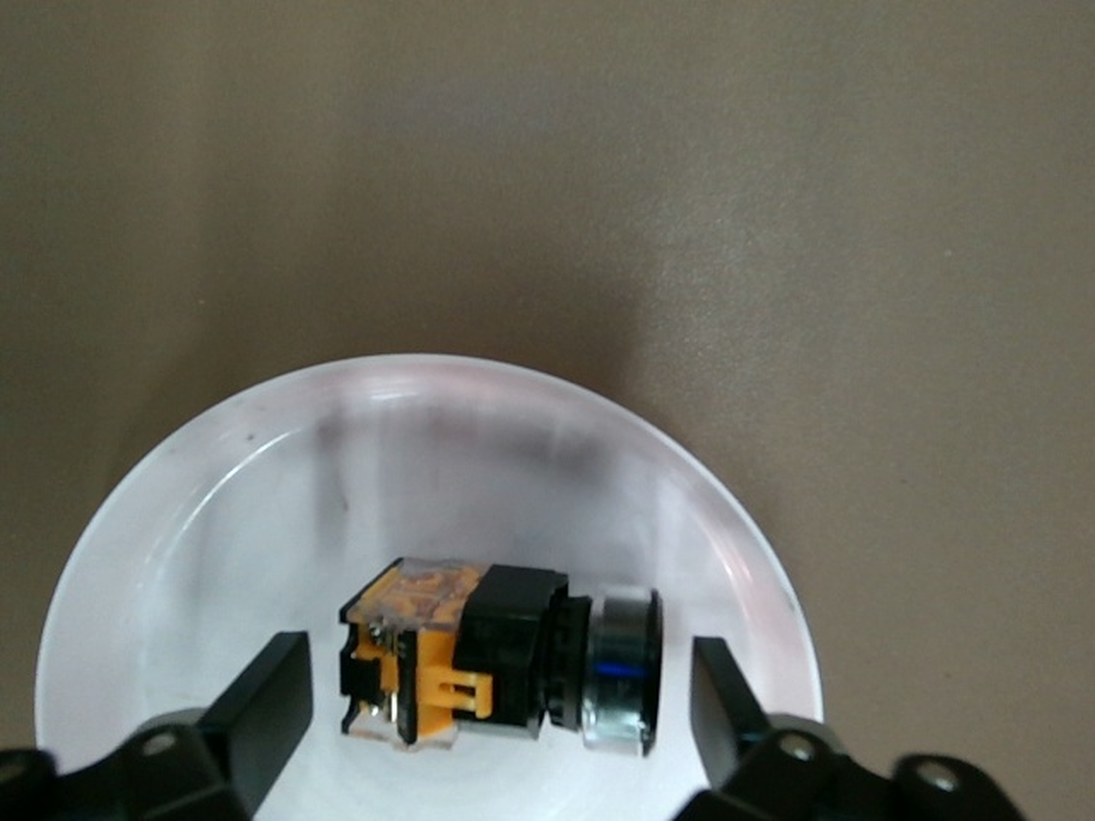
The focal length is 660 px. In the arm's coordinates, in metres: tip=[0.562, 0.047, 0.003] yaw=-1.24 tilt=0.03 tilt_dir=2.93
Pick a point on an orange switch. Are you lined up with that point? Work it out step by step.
Orange switch: at (498, 669)
Going straight down, the gripper lands at: (508, 654)
Gap right in the image ≈ 0.001 m
Gap up in the image ≈ 0.011 m, ignoring height (the point only appears below the landing spot because of the viewpoint)
Image right, in the arm's axes = (cos(yaw), sin(yaw)) = (cos(-1.24), sin(-1.24)) = (0.325, -0.946)
Image up, in the arm's axes = (-sin(yaw), cos(yaw)) = (0.946, 0.325)
Move = gap right · image right + gap up · image up = 0.001 · (0.325, -0.946) + 0.011 · (0.946, 0.325) = (0.011, 0.003) m
Goal = tip + move = (0.562, 0.047) + (0.011, 0.003) = (0.573, 0.050) m
Length of the move = √(0.011² + 0.003²) = 0.011 m
Lined up (within 0.02 m)? 0.011 < 0.02, so yes
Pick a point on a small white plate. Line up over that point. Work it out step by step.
Small white plate: at (428, 460)
Going straight down, the gripper lands at: (508, 654)
Gap right in the image ≈ -0.019 m
Gap up in the image ≈ 0.048 m
Image right, in the arm's axes = (cos(yaw), sin(yaw)) = (cos(-1.24), sin(-1.24)) = (0.325, -0.946)
Image up, in the arm's axes = (-sin(yaw), cos(yaw)) = (0.946, 0.325)
Move = gap right · image right + gap up · image up = -0.019 · (0.325, -0.946) + 0.048 · (0.946, 0.325) = (0.039, 0.034) m
Goal = tip + move = (0.562, 0.047) + (0.039, 0.034) = (0.601, 0.081) m
Length of the move = √(0.039² + 0.034²) = 0.052 m
Already lined up (within 0.02 m)? 0.052 ≥ 0.02, so no
